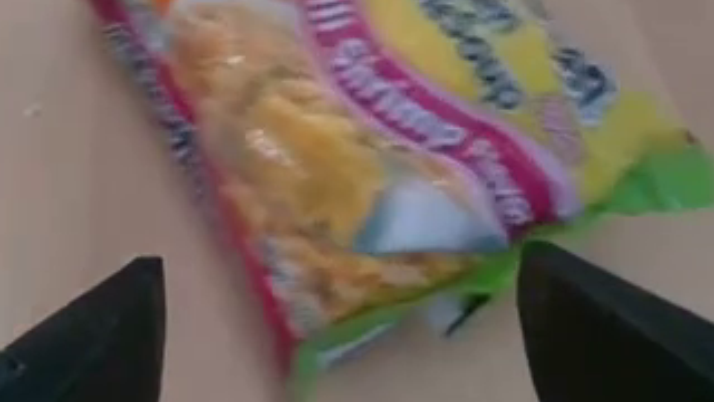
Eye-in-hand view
[request] distance gripper fingertips→the Lime Chili Shrimp packet near (404, 137), in m?
[reply] 0.073 metres
